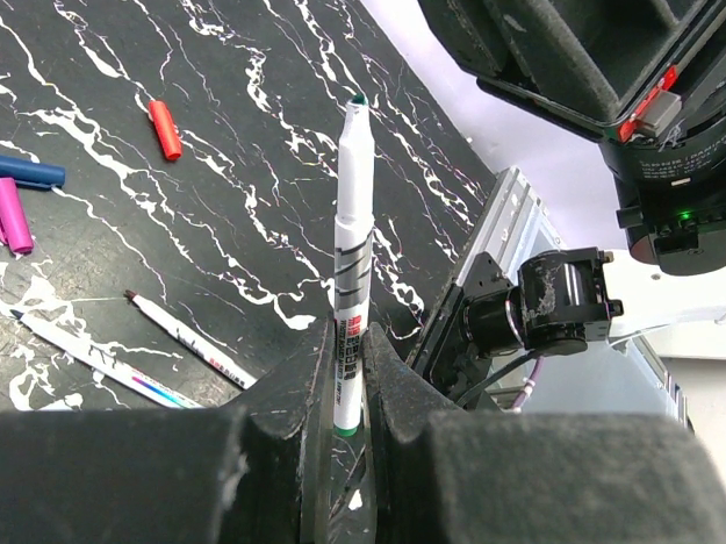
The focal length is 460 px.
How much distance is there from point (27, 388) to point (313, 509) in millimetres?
228

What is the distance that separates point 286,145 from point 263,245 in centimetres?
10.3

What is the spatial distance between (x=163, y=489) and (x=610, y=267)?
415 mm

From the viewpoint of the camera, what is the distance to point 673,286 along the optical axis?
0.360 meters

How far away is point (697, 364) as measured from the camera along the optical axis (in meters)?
1.452

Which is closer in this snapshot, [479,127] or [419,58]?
[419,58]

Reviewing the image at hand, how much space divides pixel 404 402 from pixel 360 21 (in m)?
0.557

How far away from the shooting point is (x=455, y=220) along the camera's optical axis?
54.0 centimetres

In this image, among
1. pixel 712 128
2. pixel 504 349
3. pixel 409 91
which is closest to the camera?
pixel 712 128

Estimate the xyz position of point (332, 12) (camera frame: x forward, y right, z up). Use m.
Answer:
(0.510, -0.034, 0.292)

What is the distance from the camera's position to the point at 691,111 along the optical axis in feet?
0.399

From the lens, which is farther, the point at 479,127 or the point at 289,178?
the point at 479,127

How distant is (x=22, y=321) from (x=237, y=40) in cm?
29.6

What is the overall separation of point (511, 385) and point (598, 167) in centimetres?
32.7

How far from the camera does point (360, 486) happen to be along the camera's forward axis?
35.0cm

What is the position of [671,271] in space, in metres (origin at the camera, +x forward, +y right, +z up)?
(0.242, 0.164, 0.000)

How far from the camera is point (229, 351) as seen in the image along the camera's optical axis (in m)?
0.314

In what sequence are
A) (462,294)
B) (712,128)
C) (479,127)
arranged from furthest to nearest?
1. (479,127)
2. (462,294)
3. (712,128)

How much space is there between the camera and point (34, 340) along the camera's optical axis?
24.4 cm

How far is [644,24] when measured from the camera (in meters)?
0.107

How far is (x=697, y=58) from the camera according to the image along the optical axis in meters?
0.120

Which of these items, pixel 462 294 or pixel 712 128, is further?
pixel 462 294

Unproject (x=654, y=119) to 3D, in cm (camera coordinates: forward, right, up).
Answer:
(11.5, 7.3, 3.8)
